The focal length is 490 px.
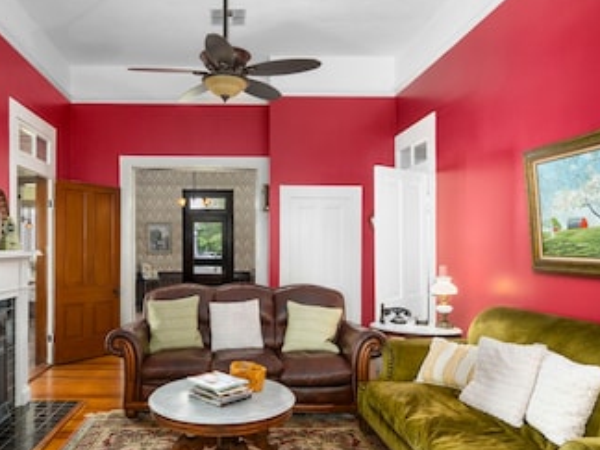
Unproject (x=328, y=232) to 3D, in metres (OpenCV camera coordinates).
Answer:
(0.28, 0.09, 5.73)

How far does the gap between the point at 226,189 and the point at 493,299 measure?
6.59 meters

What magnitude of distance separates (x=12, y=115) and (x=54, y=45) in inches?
50.8

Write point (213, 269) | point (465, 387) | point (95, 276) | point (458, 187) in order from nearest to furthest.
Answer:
point (465, 387), point (458, 187), point (95, 276), point (213, 269)

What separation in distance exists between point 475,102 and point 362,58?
80.5 inches

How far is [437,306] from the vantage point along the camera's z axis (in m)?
4.21

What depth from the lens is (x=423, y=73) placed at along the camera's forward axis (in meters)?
5.07

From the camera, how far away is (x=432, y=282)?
486 centimetres

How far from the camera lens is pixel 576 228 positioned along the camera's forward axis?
2.88 m

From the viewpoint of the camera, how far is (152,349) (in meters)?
3.81

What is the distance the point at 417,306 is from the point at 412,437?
2.41 metres

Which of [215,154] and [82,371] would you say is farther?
[215,154]

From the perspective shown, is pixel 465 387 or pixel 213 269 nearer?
pixel 465 387

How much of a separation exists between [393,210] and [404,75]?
172cm

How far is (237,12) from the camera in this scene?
4.39m

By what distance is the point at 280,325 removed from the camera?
4.30m

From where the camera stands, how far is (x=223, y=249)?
956 centimetres

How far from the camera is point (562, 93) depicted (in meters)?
3.08

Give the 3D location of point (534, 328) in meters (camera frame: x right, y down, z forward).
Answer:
(1.25, 0.57, 2.89)

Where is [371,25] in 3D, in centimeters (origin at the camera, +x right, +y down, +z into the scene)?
(64, -193, 491)

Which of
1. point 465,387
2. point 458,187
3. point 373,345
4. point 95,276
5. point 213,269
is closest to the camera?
point 465,387

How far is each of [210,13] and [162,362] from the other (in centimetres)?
306

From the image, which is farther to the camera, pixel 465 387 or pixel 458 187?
pixel 458 187
